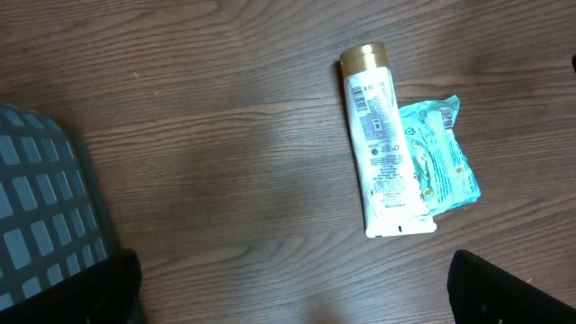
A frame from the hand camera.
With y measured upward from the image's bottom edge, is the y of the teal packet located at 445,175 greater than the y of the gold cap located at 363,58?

no

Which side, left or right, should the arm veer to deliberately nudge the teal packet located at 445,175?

right

